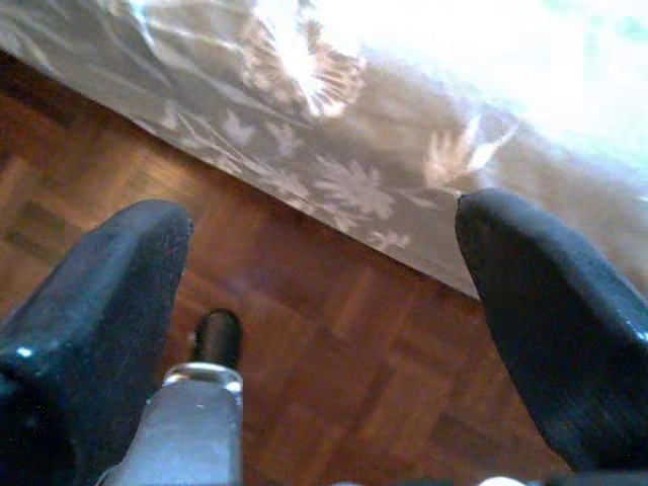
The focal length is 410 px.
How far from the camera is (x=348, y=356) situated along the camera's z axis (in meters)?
0.677

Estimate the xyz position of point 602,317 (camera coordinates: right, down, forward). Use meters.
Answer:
(0.042, 0.012, 0.060)

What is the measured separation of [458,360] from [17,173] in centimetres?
77.5

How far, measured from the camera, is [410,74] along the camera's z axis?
9.31 inches

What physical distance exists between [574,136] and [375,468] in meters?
0.639

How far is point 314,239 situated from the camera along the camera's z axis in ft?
2.159

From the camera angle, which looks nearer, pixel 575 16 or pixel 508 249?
pixel 508 249

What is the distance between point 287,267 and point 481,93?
18.56 inches

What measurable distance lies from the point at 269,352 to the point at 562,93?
564 millimetres

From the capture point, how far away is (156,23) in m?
0.255

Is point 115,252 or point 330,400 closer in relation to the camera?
point 115,252

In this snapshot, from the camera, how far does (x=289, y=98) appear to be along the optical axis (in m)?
0.253

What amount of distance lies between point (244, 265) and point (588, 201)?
50.8cm

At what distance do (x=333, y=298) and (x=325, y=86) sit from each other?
1.521 feet

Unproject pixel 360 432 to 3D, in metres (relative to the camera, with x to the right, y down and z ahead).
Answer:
(0.070, 0.328, 0.682)

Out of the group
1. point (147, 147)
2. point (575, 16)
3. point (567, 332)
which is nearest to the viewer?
point (567, 332)

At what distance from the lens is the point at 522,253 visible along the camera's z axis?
75 millimetres

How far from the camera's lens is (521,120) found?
0.766 ft

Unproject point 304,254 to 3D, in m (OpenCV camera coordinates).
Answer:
(-0.026, 0.026, 0.660)

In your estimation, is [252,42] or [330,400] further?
[330,400]

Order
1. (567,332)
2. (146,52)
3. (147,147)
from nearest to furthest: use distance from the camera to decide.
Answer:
(567,332)
(146,52)
(147,147)

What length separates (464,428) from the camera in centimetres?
69.0

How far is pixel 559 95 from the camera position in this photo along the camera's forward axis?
23.0cm
